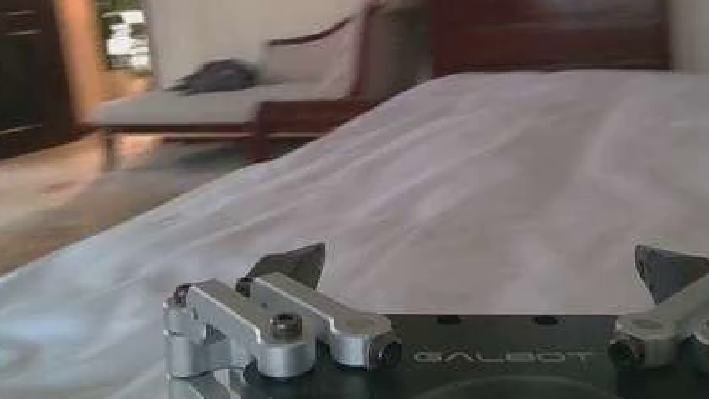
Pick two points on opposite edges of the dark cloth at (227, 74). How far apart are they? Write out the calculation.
Actual size ≈ 44.7 cm
Opposite edges: (180, 78), (256, 72)
Apparent size = √((256 − 180)² + (78 − 72)²) = 76 px
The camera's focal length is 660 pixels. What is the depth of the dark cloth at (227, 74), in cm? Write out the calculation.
Distance from the camera = focal length × actual size ÷ apparent size = 660 × 44.7 ÷ 76 = 388.2 cm
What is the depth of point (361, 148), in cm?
98.0
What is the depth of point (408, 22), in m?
3.276
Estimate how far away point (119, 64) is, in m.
4.862
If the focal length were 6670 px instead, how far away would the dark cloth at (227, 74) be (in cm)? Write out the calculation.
Distance from the camera = focal length × actual size ÷ apparent size = 6670 × 44.7 ÷ 76 = 3923.0 cm
